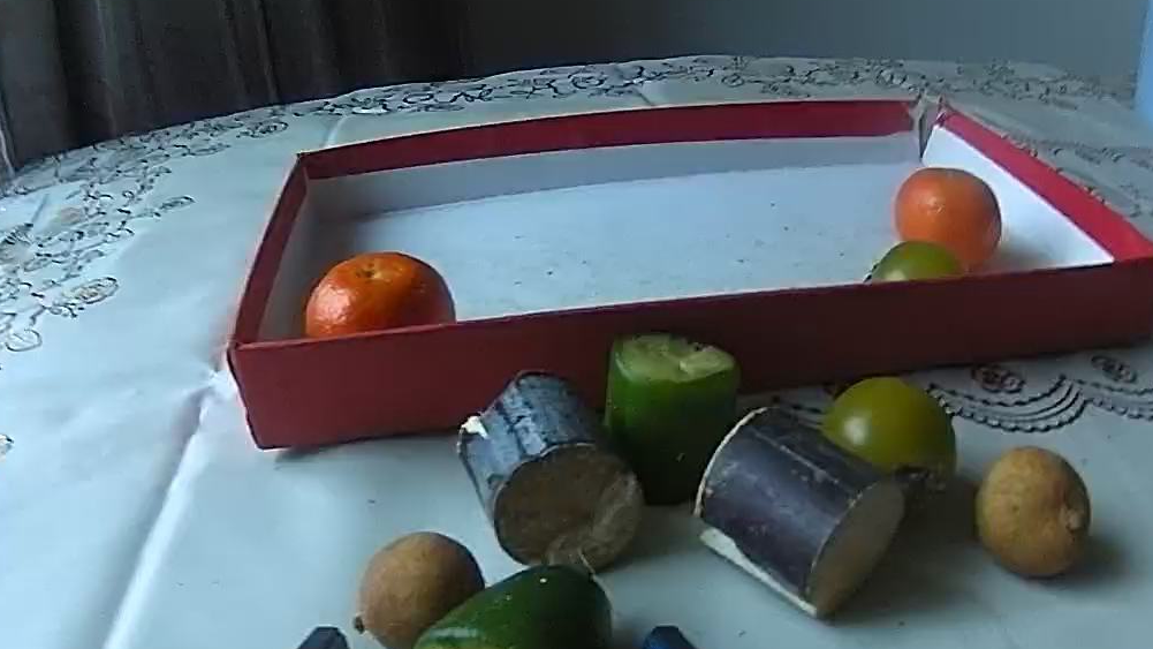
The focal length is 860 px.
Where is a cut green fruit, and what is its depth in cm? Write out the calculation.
Location: (672, 395)
Opposite edges: (660, 504), (677, 336)
Size in pixels = sqrt((677 - 660)**2 + (504 - 336)**2) = 169 px
Real size ~ 4.3 cm
Distance = focal length * real size / size in pixels = 860 * 4.3 / 169 = 21.9 cm
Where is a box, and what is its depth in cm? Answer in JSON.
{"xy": [736, 224], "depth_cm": 33.9}
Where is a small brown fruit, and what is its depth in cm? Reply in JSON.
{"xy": [1030, 499], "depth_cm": 16.4}
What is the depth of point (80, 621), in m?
0.19
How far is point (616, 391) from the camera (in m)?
0.21
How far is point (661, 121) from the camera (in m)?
0.38
